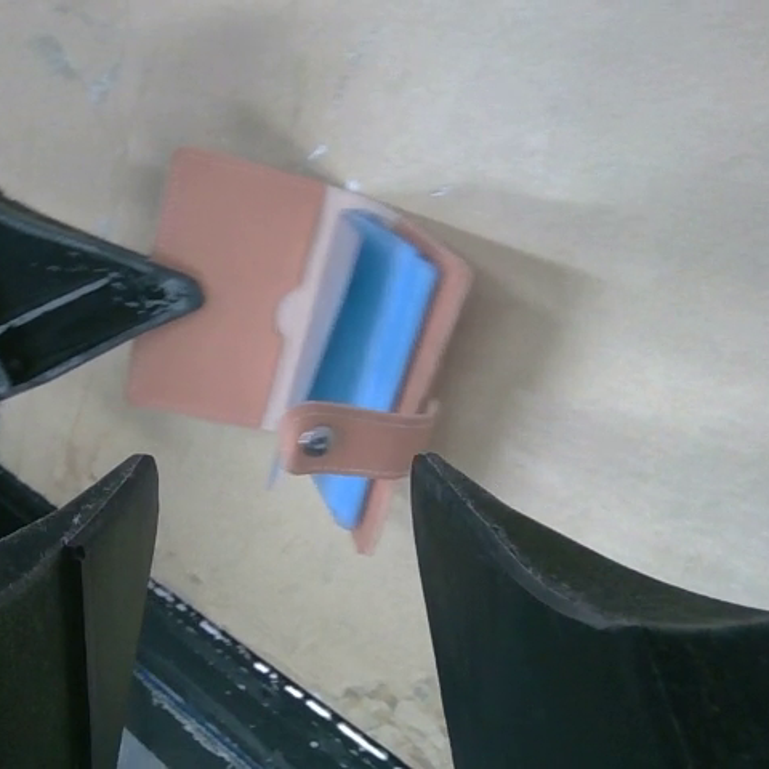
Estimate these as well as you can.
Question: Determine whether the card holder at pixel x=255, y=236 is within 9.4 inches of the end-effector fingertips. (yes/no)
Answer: yes

